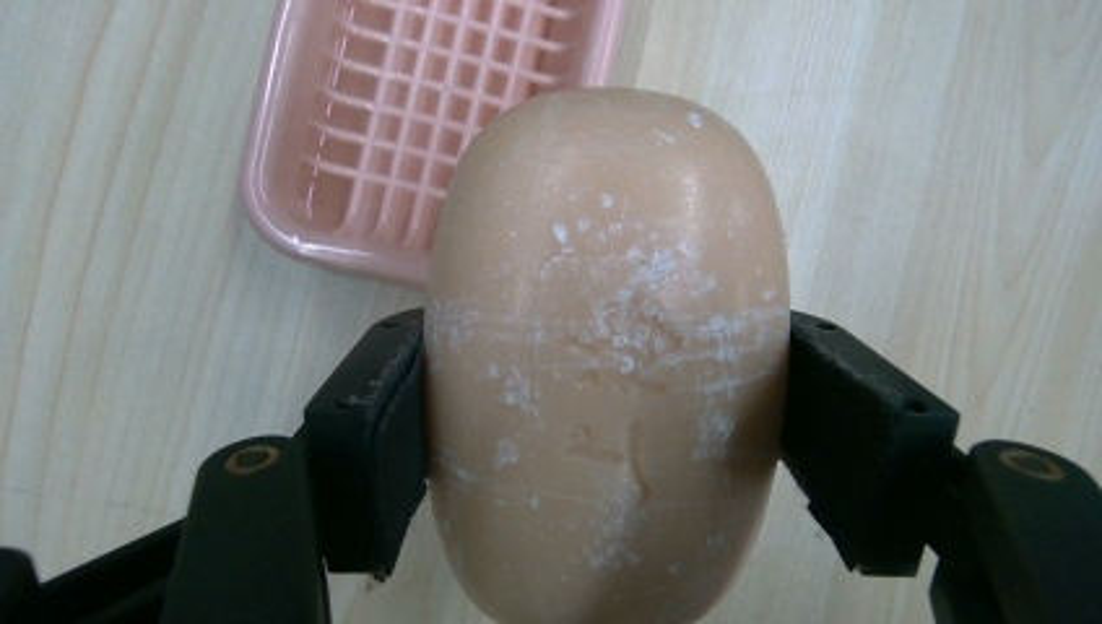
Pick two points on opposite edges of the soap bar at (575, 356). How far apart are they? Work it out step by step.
Physical span ≈ 5.1 cm
Edge pixels: (427, 356), (786, 356)
Span in pixels = 786 - 427 = 359 px
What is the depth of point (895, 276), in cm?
18.8
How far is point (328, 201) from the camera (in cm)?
16.1
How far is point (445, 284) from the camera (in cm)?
7.8
